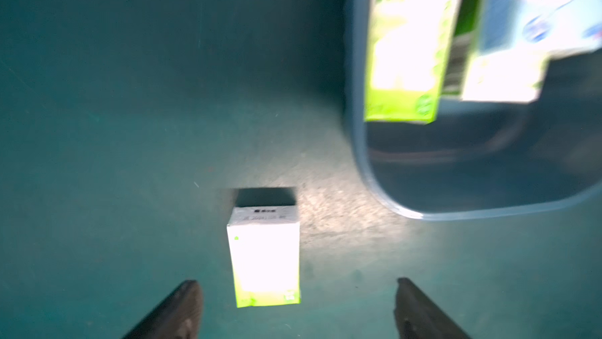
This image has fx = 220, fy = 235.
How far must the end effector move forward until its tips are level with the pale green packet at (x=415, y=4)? 3.3 inches
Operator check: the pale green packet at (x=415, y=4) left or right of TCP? right
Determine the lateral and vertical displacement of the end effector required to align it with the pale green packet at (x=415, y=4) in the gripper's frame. right 2.6 inches / up 3.9 inches
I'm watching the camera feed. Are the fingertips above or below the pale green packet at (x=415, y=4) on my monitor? below
